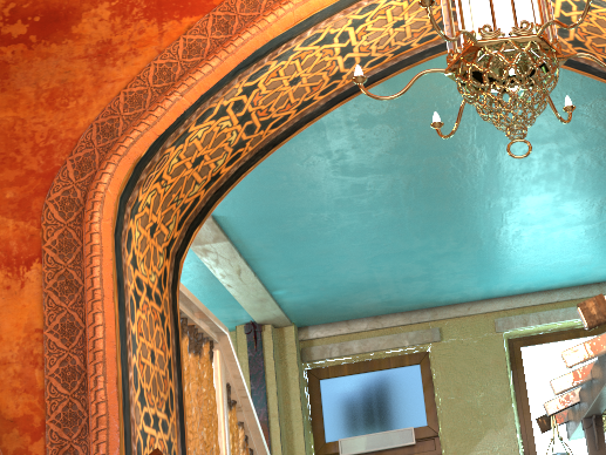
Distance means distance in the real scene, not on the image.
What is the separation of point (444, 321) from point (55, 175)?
8019mm

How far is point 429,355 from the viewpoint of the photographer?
12.7 meters

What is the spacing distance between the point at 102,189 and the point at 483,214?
16.9 feet

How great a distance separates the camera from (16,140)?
547 centimetres

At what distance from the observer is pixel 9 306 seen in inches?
204

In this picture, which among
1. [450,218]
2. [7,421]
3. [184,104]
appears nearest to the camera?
[7,421]

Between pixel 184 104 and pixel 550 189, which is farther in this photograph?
pixel 550 189

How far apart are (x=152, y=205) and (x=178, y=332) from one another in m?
0.84

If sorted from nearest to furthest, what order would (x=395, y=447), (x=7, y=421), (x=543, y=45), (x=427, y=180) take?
(x=543, y=45)
(x=7, y=421)
(x=427, y=180)
(x=395, y=447)

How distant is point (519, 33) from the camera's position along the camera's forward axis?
401 centimetres

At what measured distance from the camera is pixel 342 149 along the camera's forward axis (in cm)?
805

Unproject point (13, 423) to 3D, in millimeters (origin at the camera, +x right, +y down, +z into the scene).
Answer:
(-1225, 886, 4999)

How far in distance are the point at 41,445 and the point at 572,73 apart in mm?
4212

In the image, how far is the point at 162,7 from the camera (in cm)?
561

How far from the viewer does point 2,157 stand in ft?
17.9

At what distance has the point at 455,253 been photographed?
10.8 metres

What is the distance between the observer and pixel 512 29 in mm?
4029

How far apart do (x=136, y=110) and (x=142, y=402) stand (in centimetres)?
143

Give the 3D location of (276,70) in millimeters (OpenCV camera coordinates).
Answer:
(-143, -852, 5795)

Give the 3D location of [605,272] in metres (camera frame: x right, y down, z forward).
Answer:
(3.68, 0.55, 12.07)

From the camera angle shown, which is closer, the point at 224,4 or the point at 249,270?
the point at 224,4

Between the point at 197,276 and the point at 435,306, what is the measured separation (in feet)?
11.0
